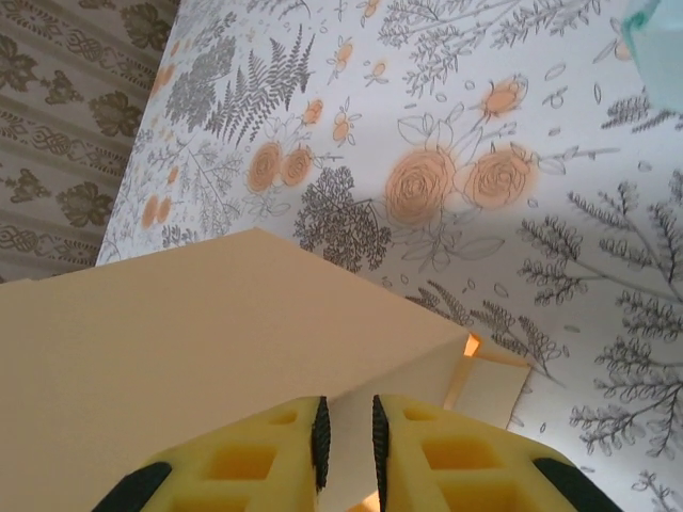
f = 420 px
1. From the camera, how far is the point at (199, 450) in mm? Tell me briefly.
Somewhere near 67mm.
2. which is deeper the point at (74, 122) or the point at (445, 122)
Tell me briefly.
Looks like the point at (74, 122).
3. Relative to the camera, is the point at (343, 60) nearer than the point at (523, 324)? Reply YES or NO.
NO
4. Depth to the point at (131, 300), please. Use mm. Tell me briefly.
About 142mm from the camera.
5. Any idea how far the point at (445, 122) is from the point at (199, 450) in mm? Tell me briefly.
My estimate is 184mm.
6. How much distance separates the camera from the point at (332, 250) in mm? Tell me briefly.
Estimated at 239mm.
